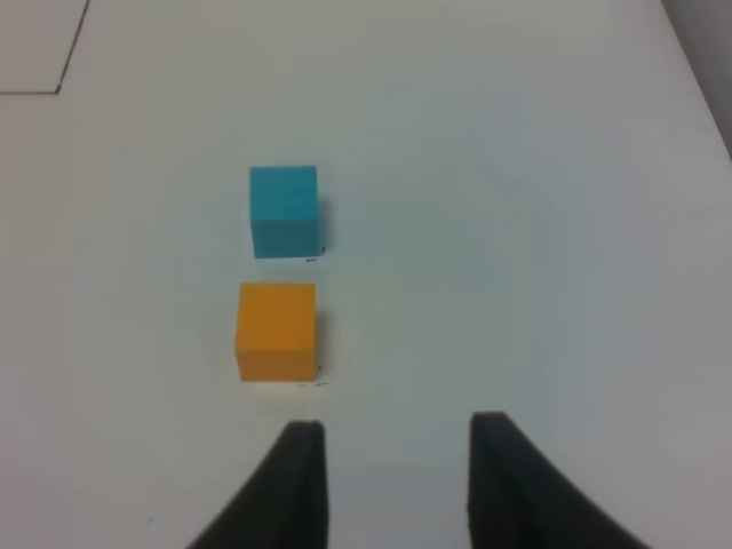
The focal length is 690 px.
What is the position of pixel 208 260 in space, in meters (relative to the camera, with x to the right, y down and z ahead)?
(-0.099, -0.010, 0.433)

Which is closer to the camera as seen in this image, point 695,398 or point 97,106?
point 695,398

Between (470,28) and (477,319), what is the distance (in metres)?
0.285

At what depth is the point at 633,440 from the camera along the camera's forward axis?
38.2 cm

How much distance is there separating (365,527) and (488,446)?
0.871 ft

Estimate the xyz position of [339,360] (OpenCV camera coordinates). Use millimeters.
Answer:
(-17, 49, 399)

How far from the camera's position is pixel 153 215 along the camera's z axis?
0.450m

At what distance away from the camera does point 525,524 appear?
84 millimetres

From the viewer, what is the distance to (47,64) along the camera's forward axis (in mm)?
525

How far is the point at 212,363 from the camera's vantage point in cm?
39.3

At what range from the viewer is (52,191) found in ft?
1.494

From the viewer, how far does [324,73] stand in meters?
0.539

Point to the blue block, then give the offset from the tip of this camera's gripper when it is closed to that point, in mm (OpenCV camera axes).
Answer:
(284, 209), offset (-52, -68, 288)

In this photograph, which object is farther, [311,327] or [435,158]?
[435,158]

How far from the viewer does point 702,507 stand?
14.31 inches

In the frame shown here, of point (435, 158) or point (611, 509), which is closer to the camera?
point (611, 509)

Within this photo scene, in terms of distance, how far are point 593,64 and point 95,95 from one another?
1.262 feet

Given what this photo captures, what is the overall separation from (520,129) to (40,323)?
1.144ft
